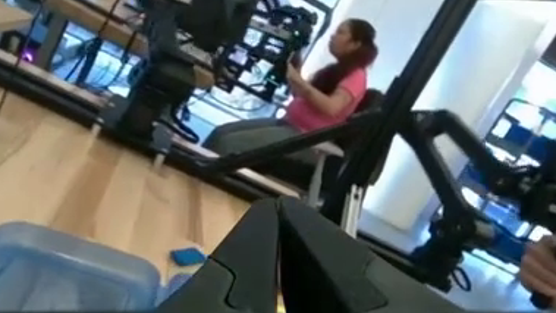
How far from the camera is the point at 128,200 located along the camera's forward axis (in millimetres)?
574

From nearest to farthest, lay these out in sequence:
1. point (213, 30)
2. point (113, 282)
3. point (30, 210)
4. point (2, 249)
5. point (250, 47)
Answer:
point (2, 249) → point (113, 282) → point (30, 210) → point (213, 30) → point (250, 47)

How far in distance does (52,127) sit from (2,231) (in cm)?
31.1

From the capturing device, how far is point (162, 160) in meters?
0.73

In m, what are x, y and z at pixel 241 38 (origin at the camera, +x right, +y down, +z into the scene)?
(-0.044, -0.137, 0.551)

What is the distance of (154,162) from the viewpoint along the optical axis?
73.4 cm

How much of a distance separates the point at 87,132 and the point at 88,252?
33.9cm

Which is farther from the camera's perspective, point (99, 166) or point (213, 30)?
point (99, 166)

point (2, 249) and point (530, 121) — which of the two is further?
point (530, 121)

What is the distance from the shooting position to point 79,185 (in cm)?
53.7

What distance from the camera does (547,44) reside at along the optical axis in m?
4.51

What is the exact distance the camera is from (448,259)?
0.92m

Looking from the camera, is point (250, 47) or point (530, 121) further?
point (530, 121)

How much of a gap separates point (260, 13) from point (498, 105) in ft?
15.21

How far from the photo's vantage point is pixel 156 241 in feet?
1.70

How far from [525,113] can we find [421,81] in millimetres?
4480

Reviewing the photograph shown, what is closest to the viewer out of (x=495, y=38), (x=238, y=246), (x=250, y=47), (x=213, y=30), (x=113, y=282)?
(x=238, y=246)

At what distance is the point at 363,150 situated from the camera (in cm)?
81.5

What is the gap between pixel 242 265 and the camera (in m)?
0.07

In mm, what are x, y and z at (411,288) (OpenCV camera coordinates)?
(18, 18, 68)

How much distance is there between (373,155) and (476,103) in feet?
13.79

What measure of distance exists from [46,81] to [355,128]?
523 millimetres

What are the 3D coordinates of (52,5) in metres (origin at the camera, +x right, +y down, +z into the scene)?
(-0.927, -0.619, 1.839)
